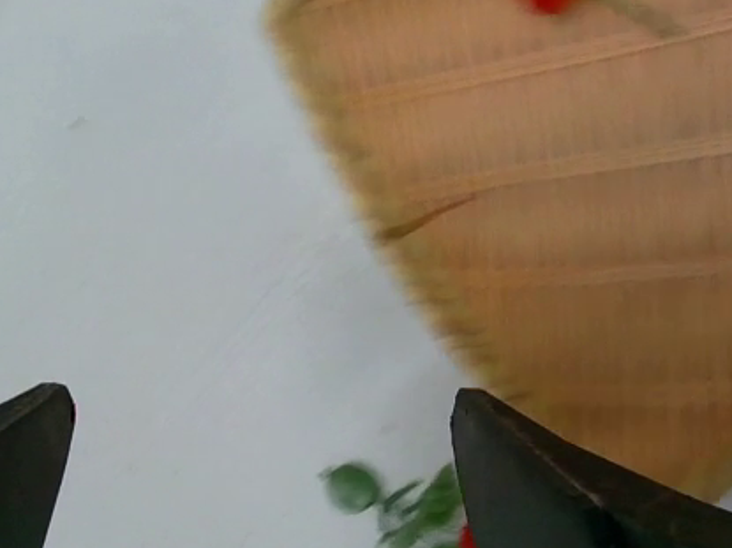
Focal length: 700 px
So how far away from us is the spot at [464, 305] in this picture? 266 mm
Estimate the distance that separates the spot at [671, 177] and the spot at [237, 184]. 177 mm
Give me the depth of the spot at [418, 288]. 276 mm
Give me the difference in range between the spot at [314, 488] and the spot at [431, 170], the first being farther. 64 mm
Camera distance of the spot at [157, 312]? 351 mm
